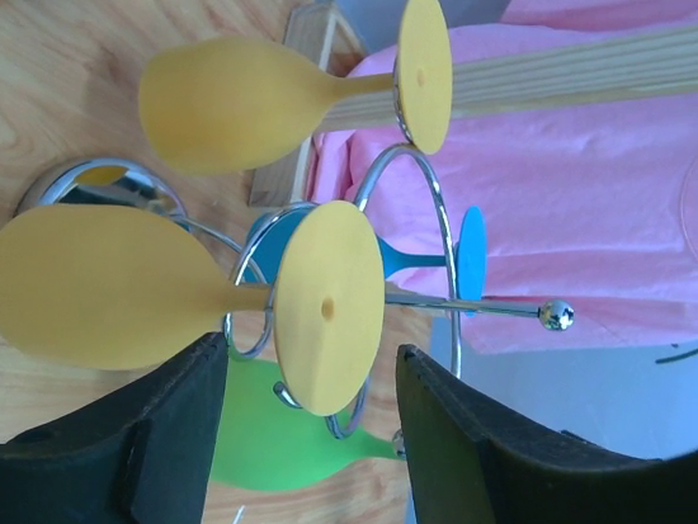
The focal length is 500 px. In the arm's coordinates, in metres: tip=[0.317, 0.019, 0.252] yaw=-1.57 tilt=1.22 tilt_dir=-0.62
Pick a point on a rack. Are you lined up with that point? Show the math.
Rack: at (55, 190)
Spot straight below the gripper: (119, 322)
Offset right in the picture ≈ 0.052 m, ignoring height (the point only appears left of the landing spot because of the viewpoint)
Offset up in the picture ≈ 0.072 m
Picture right, in the arm's axes = (cos(yaw), sin(yaw)) = (cos(-1.57), sin(-1.57)) = (0.001, -1.000)
Picture up, in the arm's axes = (-sin(yaw), cos(yaw)) = (1.000, 0.001)
Move = offset right × picture right + offset up × picture up = 0.052 × (0.001, -1.000) + 0.072 × (1.000, 0.001) = (0.072, -0.052) m
New position = tip + move = (0.317, 0.019) + (0.072, -0.052) = (0.389, -0.033) m
Length of the move = √(0.072² + (-0.052)²) = 0.089 m
Lined up (within 0.02 m)? 0.089 ≥ 0.02, so no
